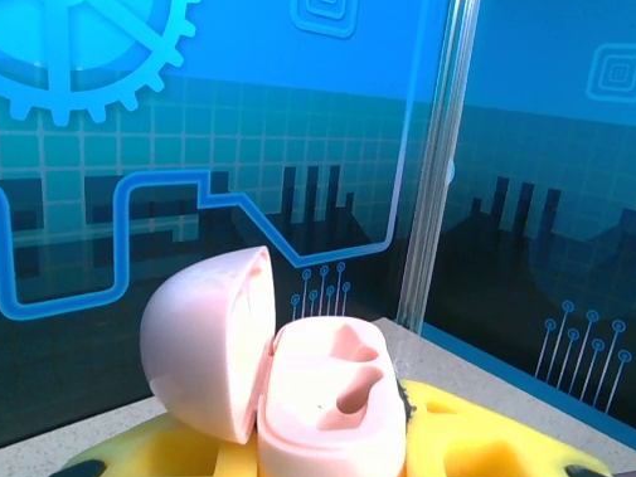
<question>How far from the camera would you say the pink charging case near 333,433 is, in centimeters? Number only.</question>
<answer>6.1</answer>
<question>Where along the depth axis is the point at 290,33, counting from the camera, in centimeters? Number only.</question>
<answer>62.8</answer>
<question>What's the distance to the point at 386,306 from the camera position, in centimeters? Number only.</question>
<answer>93.3</answer>
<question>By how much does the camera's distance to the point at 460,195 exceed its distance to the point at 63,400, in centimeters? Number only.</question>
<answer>29.6</answer>
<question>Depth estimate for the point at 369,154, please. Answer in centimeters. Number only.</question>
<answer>78.5</answer>
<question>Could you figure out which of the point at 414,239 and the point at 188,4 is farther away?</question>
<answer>point at 414,239</answer>
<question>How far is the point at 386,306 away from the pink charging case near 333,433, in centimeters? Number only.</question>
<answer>88.7</answer>
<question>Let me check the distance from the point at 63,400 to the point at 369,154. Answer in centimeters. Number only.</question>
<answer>54.1</answer>
